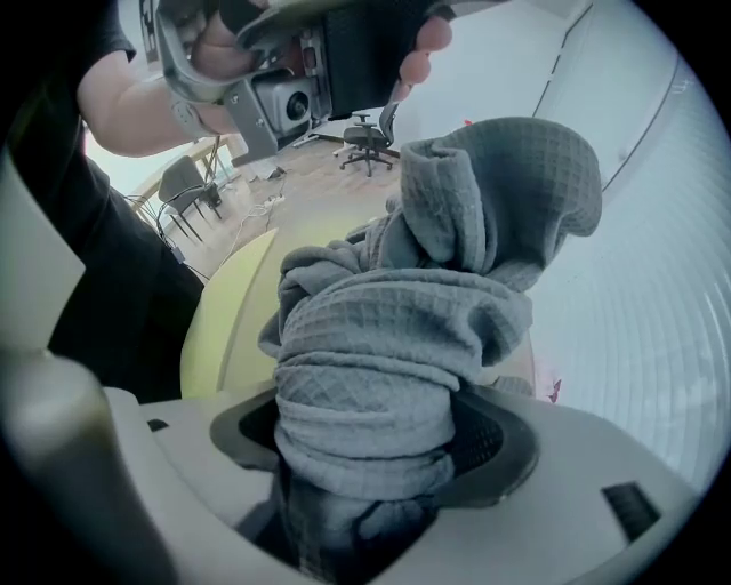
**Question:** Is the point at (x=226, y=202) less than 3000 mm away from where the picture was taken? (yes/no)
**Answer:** Yes.

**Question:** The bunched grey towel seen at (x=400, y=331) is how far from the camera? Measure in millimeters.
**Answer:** About 89 mm.

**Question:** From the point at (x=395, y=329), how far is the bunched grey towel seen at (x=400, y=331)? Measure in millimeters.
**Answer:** About 3 mm.

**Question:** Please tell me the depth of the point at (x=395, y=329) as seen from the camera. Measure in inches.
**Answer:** About 3.5 in.

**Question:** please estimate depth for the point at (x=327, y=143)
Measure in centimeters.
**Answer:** About 255.4 cm.

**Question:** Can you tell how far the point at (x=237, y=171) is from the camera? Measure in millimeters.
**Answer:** About 2106 mm.

